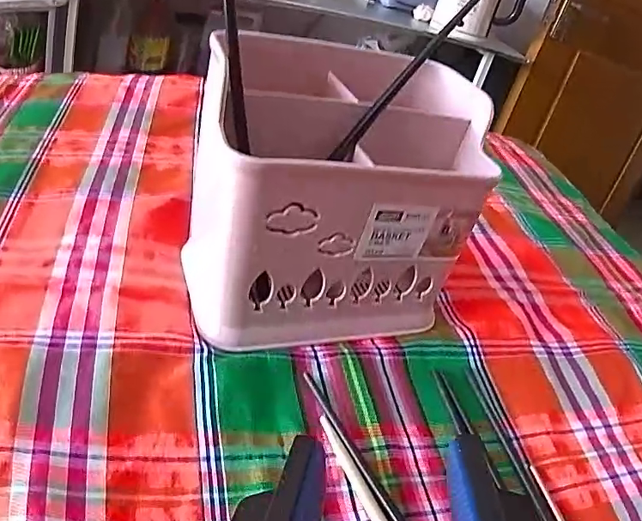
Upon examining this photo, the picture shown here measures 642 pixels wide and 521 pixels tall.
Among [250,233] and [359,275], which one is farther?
[359,275]

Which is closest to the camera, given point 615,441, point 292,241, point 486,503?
point 486,503

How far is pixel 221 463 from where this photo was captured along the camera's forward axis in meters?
0.218

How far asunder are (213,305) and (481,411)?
15.7cm

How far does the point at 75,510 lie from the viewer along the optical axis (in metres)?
0.181

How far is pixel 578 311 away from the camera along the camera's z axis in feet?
1.235

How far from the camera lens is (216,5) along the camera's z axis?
1.327 metres

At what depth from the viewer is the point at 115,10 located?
4.063 feet

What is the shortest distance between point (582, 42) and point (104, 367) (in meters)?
1.476

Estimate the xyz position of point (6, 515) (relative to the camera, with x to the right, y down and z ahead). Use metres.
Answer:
(-0.132, 0.097, 0.169)

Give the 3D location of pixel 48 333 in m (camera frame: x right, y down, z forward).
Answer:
(-0.142, 0.034, 0.246)

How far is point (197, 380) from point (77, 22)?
1069mm

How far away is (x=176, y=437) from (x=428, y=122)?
0.682ft

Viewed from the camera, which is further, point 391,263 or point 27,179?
point 27,179

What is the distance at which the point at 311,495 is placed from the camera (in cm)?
9.7

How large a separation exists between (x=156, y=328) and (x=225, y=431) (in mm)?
70

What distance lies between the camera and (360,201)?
24.3 centimetres

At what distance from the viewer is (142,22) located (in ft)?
4.234

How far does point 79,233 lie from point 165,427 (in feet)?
0.504

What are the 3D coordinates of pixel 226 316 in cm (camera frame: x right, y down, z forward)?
(-4.9, 2.8, 26.7)

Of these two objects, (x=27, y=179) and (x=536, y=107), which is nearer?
(x=27, y=179)

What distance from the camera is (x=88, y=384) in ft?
0.753

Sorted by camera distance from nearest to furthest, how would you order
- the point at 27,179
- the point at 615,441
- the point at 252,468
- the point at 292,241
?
the point at 252,468 → the point at 292,241 → the point at 615,441 → the point at 27,179
